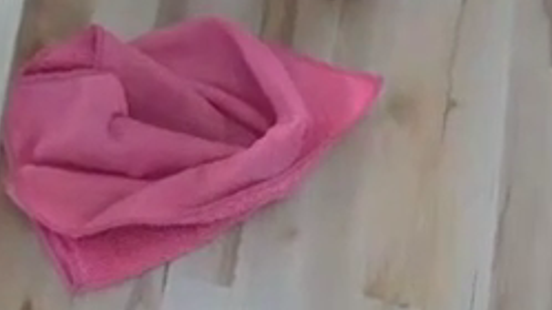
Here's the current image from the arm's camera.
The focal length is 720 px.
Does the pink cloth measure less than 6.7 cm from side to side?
No.
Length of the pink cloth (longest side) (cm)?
About 22.2 cm.
